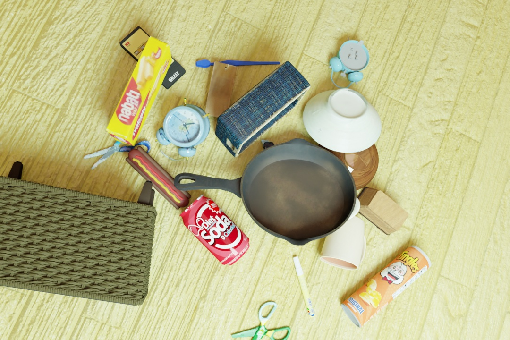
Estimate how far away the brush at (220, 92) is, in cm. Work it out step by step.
Edge pixels: (225, 63), (215, 117)
Physical span parallel to the image plane ≈ 11.6 cm
Span in pixels = sqrt((225 - 215)^2 + (117 - 63)^2) = 55 px
Focal length ≈ 430 px
Depth = focal length * physical span / span in pixels = 430 * 11.6 / 55 = 90.7 cm
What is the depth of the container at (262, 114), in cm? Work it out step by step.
Edge pixels: (221, 142), (301, 74)
Physical span parallel to the image plane ≈ 21.3 cm
Span in pixels = sqrt((301 - 221)^2 + (142 - 74)^2) = 105 px
Depth = focal length * physical span / span in pixels = 430 * 21.3 / 105 = 87.2 cm
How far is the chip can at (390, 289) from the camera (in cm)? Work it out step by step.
Edge pixels: (348, 317), (424, 252)
Physical span parallel to the image plane ≈ 21.9 cm
Span in pixels = sqrt((424 - 348)^2 + (317 - 252)^2) = 100 px
Depth = focal length * physical span / span in pixels = 430 * 21.9 / 100 = 94.2 cm
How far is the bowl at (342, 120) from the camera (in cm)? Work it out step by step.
Edge pixels: (302, 120), (380, 120)
Physical span parallel to the image plane ≈ 16.9 cm
Span in pixels = 380 - 302 = 78 px
Depth = focal length * physical span / span in pixels = 430 * 16.9 / 78 = 93.2 cm
